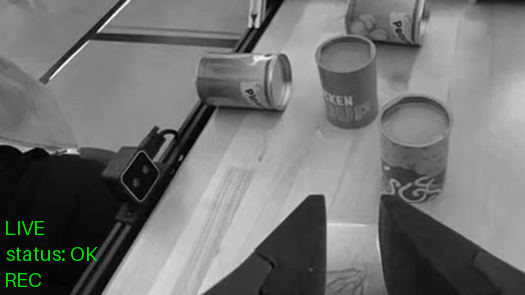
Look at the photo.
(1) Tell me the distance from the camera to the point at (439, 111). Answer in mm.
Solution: Depth: 366 mm.
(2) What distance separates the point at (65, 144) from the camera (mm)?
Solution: It's about 820 mm away.
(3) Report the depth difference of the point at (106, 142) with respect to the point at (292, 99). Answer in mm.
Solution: About 1377 mm further away.
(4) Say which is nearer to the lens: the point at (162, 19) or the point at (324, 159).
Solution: Pretty sure it's the point at (324, 159).
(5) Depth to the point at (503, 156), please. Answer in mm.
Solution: About 413 mm.
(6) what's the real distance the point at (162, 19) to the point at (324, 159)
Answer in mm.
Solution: Best guess: 2326 mm.
